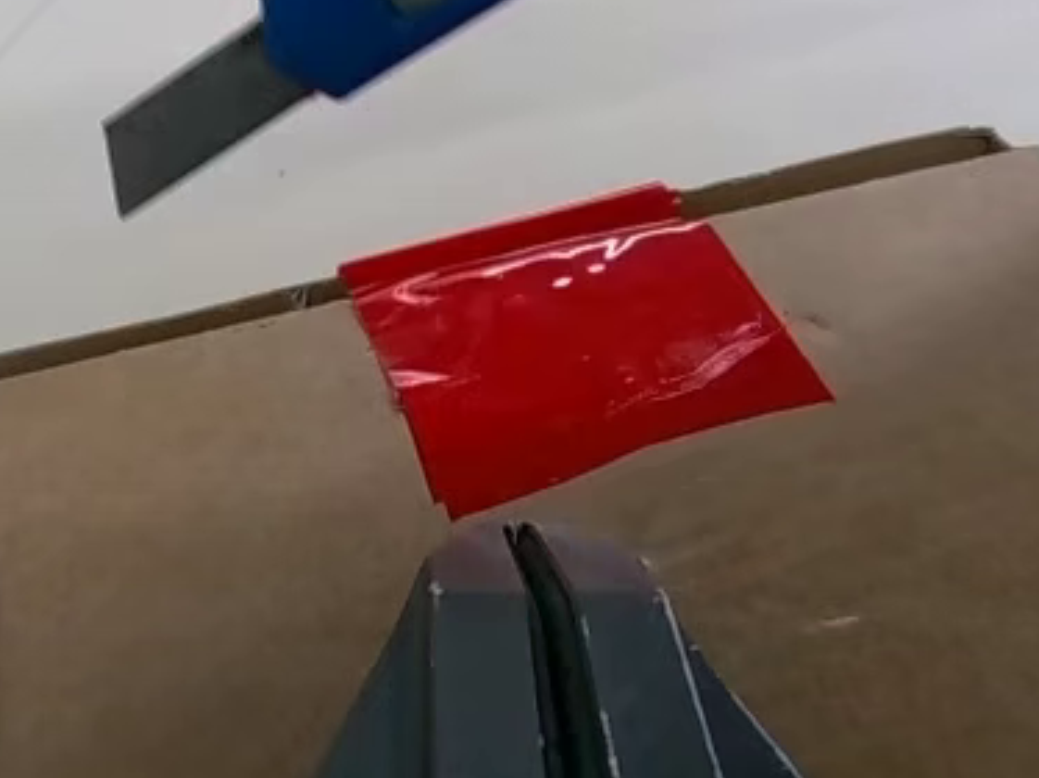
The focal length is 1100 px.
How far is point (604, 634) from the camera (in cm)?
7.0
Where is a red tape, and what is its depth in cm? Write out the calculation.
Position in the image: (576, 354)
Edges: (391, 395), (751, 279)
Size in the image = √((751 - 391)² + (395 - 279)²) = 378 px
Physical size ≈ 4.8 cm
Distance from the camera = focal length · physical size / size in the image = 1100 · 4.8 / 378 = 14.0 cm
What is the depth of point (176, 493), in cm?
12.4
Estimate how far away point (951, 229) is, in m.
0.140
